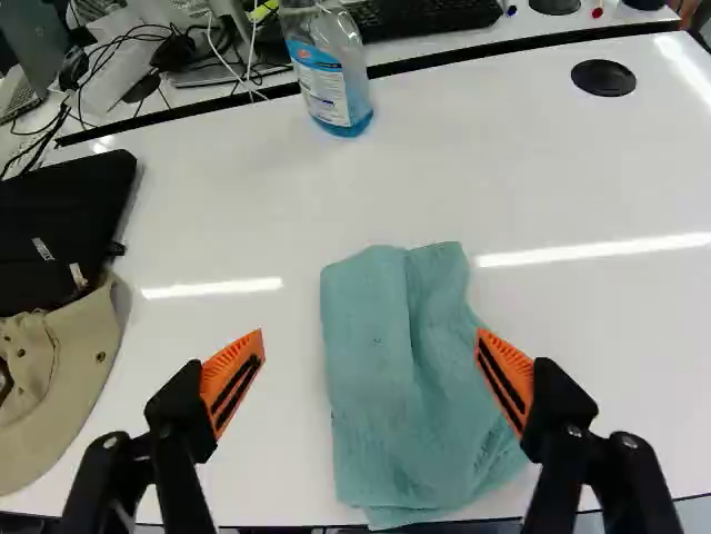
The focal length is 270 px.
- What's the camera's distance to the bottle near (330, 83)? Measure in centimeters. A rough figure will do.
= 34
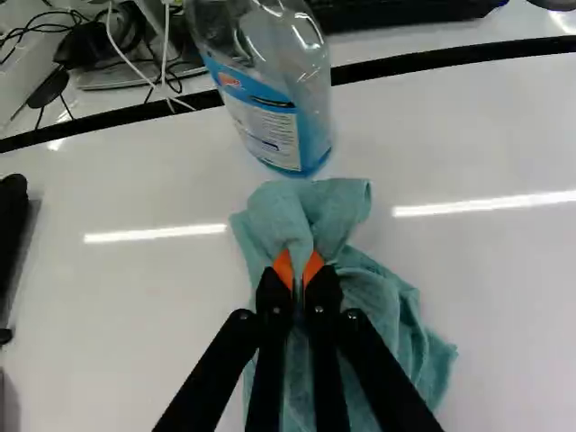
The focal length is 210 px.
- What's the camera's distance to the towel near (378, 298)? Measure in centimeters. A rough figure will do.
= 16
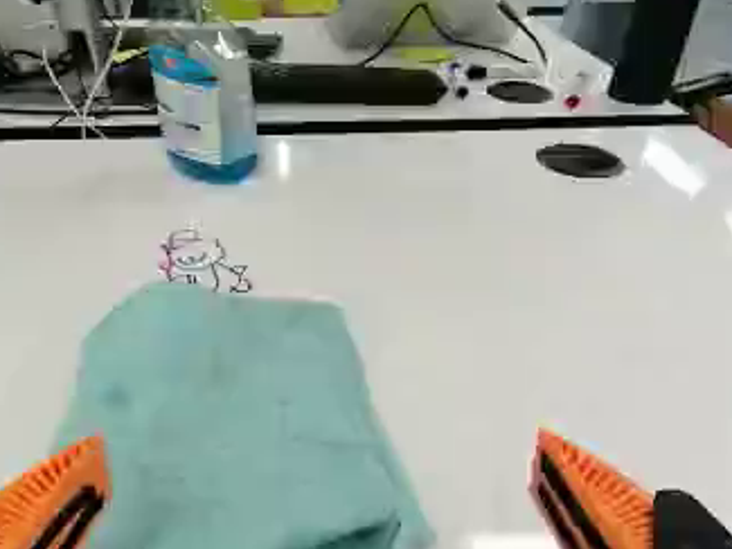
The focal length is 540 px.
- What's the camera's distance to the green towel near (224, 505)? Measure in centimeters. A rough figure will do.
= 22
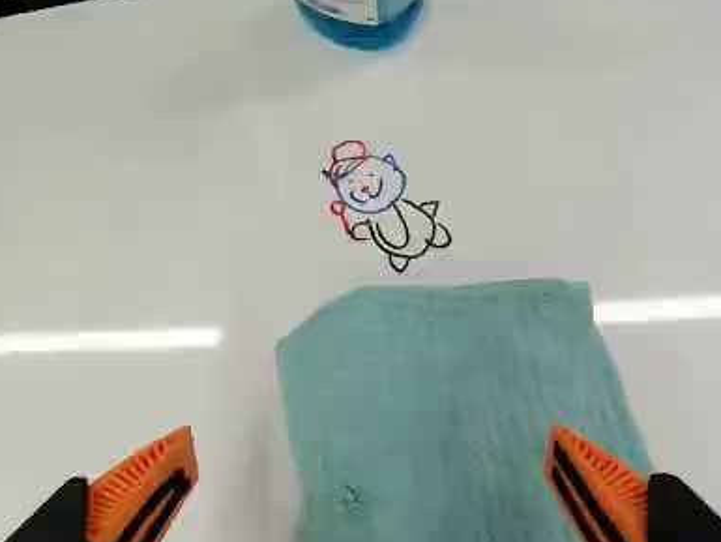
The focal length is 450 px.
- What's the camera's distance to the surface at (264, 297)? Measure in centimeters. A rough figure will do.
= 28
